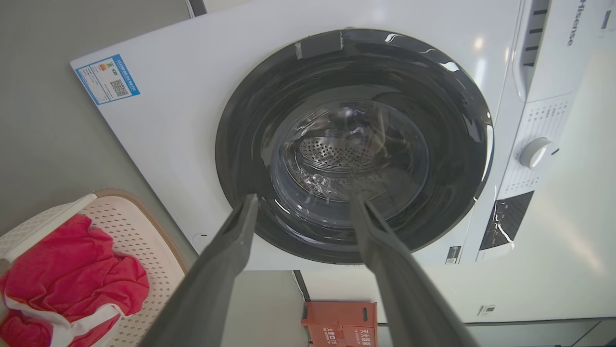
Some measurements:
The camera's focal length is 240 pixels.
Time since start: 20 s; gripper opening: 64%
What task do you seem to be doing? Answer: I seem to be doing laundry with a front-loading washing machine.
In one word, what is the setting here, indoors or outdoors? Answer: Indoors
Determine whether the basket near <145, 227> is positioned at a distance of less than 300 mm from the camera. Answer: Nope
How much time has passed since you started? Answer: 20 seconds
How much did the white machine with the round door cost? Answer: Can't tell from the photo.
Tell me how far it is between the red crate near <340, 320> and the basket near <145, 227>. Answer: Close to 1406 mm.
